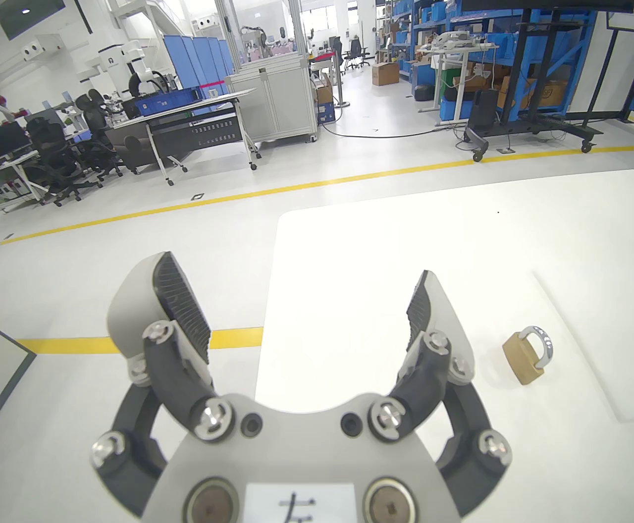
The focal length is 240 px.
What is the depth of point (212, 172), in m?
2.848
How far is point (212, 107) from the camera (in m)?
2.515
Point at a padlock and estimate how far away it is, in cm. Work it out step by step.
Position in the image: (520, 357)
Edges: (518, 332), (542, 374)
Span in the image = sqrt((542 - 518)**2 + (374 - 332)**2) = 48 px
Actual span ~ 4.3 cm
Depth = focal length * actual span / span in the image = 240 * 4.3 / 48 = 21.5 cm
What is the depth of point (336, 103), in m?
4.233
